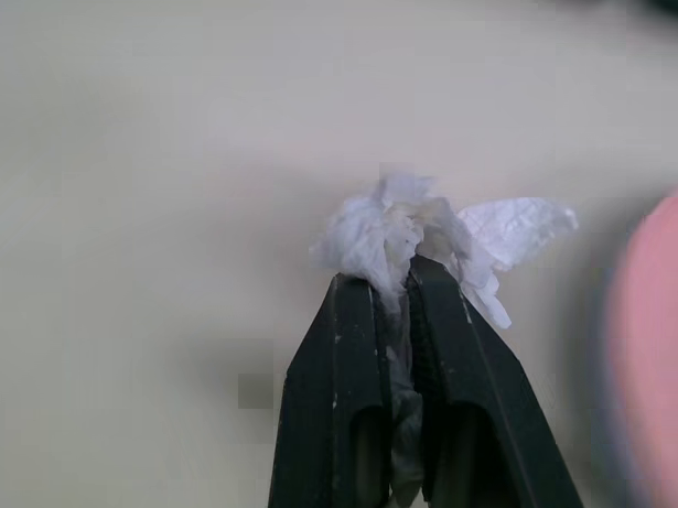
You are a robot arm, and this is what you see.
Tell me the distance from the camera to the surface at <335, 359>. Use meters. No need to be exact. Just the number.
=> 0.06
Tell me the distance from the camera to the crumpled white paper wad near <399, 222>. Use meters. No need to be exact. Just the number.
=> 0.09
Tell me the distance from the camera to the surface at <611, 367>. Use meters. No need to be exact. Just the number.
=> 0.11
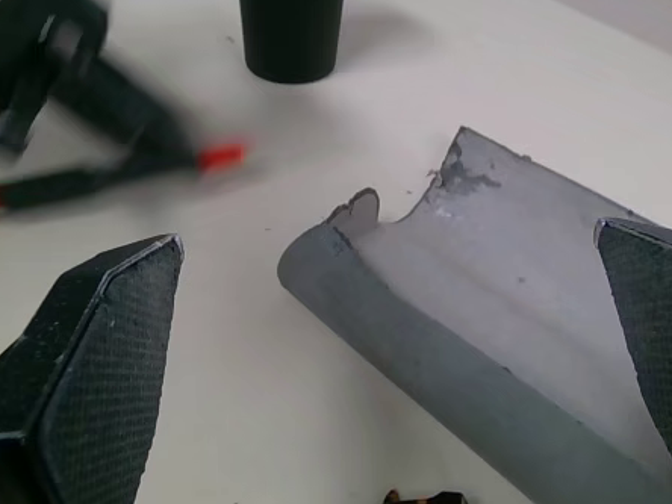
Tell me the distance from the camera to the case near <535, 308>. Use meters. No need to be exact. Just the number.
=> 0.24
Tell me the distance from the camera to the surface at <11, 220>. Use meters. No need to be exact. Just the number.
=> 0.25
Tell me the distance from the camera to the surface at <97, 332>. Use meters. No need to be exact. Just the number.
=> 0.07
